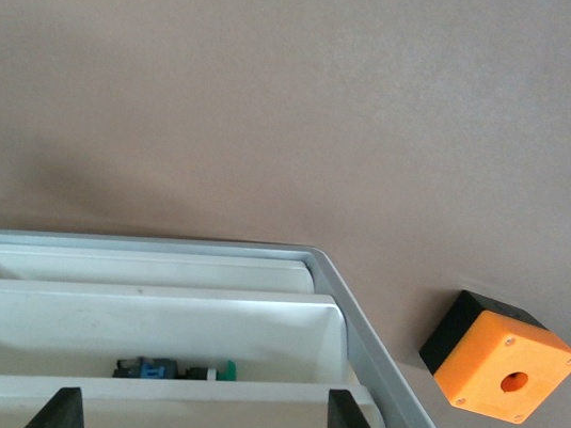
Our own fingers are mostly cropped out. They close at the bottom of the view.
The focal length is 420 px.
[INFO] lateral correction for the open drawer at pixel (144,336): left by 0.05 m
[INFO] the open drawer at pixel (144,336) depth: 0.26 m
